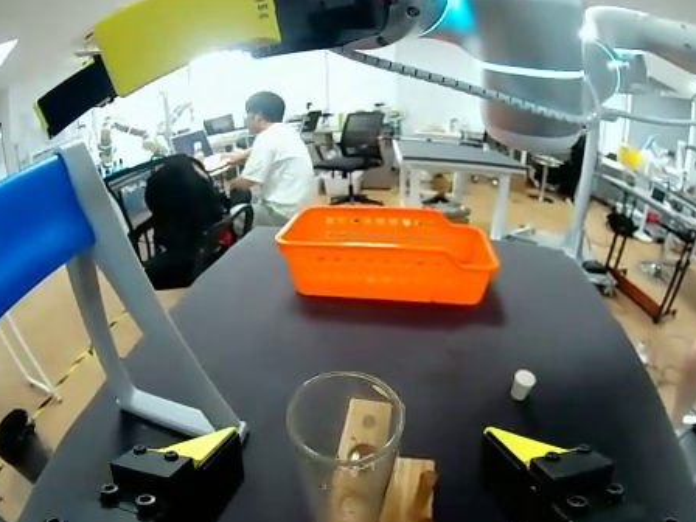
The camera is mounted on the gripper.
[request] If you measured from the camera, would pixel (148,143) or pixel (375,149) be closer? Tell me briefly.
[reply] Of the two, pixel (148,143) and pixel (375,149), the one nearest the camera is pixel (148,143).
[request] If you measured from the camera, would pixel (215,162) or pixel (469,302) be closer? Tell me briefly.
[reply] Of the two, pixel (215,162) and pixel (469,302), the one nearest the camera is pixel (469,302).
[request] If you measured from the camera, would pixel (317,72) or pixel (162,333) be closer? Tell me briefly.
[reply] Of the two, pixel (317,72) and pixel (162,333), the one nearest the camera is pixel (162,333).
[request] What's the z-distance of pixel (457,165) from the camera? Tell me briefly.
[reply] In camera coordinates, pixel (457,165) has a depth of 1.58 m.
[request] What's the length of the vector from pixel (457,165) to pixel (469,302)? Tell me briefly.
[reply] The Euclidean distance from pixel (457,165) to pixel (469,302) measures 1.34 m.
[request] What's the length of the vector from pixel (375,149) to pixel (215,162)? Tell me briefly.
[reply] The direct distance between pixel (375,149) and pixel (215,162) works out to 1.40 m.
